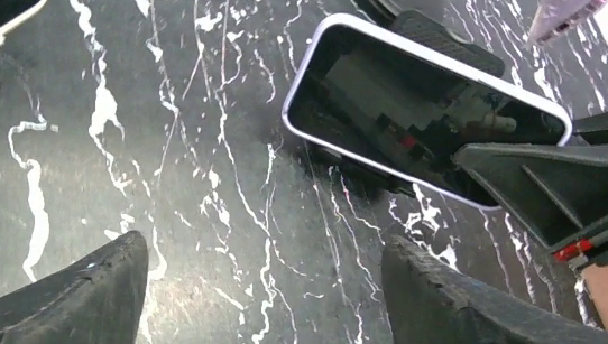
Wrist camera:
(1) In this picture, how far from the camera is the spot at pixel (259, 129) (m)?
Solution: approximately 0.301 m
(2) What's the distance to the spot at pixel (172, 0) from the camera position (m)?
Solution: approximately 0.304 m
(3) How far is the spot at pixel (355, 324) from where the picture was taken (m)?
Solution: approximately 0.282 m
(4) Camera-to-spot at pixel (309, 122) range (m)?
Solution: approximately 0.291 m
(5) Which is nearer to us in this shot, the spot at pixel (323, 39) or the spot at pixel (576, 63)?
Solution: the spot at pixel (323, 39)
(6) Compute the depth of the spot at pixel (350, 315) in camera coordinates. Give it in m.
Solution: approximately 0.282 m
